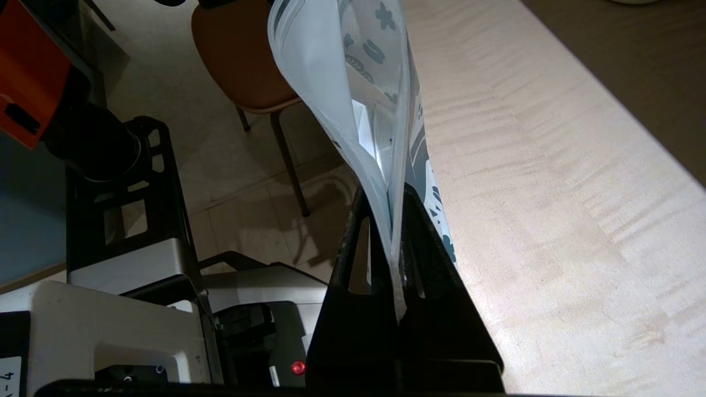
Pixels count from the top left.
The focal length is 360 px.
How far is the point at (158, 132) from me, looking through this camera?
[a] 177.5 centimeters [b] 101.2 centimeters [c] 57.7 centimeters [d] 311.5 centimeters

c

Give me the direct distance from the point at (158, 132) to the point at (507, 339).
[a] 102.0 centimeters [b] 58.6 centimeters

b

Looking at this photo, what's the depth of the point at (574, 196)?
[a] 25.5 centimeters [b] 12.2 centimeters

a

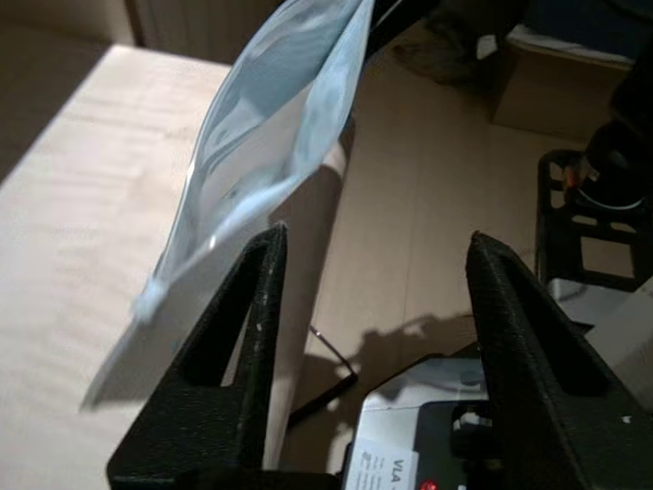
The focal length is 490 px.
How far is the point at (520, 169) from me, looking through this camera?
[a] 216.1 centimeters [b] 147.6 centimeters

b

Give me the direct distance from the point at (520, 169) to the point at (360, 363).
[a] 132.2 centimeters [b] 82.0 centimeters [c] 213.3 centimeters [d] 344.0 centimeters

b

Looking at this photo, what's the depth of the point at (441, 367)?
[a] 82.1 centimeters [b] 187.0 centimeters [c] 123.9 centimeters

a

